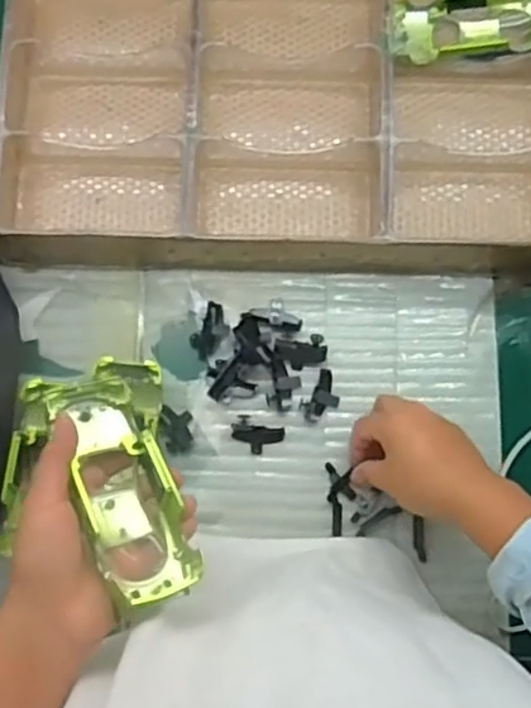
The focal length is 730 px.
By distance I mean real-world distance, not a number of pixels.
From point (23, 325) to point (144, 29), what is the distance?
0.271 meters

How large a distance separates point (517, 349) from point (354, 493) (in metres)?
0.173

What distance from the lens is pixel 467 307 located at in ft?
1.951

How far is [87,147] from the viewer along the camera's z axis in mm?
596

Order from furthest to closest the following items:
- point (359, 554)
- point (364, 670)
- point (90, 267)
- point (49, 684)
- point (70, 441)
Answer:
point (90, 267)
point (359, 554)
point (70, 441)
point (49, 684)
point (364, 670)

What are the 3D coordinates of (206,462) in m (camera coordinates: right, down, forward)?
(-0.046, 0.084, 0.565)

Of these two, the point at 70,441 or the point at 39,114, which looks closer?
the point at 70,441

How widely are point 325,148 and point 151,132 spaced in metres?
0.144

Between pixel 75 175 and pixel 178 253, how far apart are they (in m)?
0.118

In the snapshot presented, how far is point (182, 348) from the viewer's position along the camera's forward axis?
58.3 centimetres

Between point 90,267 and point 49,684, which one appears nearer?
point 49,684

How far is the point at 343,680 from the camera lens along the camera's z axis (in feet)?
0.975

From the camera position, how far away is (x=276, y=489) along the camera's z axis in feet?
1.829

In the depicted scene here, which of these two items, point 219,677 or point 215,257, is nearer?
point 219,677

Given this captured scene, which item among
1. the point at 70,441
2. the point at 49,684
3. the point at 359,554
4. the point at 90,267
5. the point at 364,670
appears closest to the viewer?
the point at 364,670

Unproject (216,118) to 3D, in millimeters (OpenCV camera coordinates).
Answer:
(-41, -195, 608)

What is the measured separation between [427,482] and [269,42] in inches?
15.31

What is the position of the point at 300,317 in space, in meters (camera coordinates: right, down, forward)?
(0.027, -0.028, 0.583)

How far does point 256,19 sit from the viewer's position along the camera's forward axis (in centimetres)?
63.1

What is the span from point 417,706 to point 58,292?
420 millimetres

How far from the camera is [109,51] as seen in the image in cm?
61.8

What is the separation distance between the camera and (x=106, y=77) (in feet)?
2.019

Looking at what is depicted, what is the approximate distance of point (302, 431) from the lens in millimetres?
570
